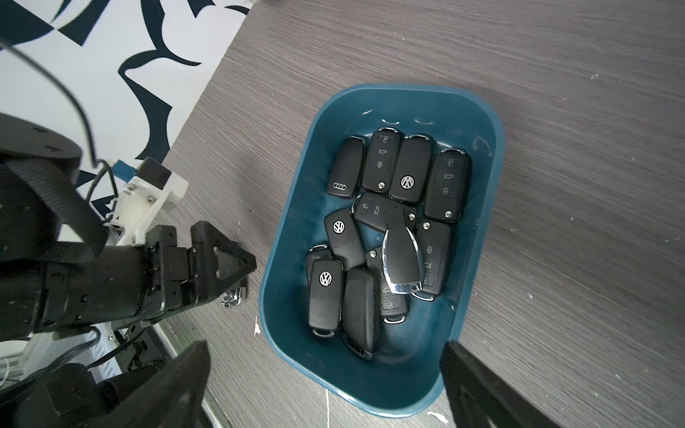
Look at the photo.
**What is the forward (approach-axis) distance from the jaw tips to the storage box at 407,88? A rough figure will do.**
175 mm

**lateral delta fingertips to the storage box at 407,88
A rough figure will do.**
right: 64 mm

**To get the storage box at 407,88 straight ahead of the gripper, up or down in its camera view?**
up

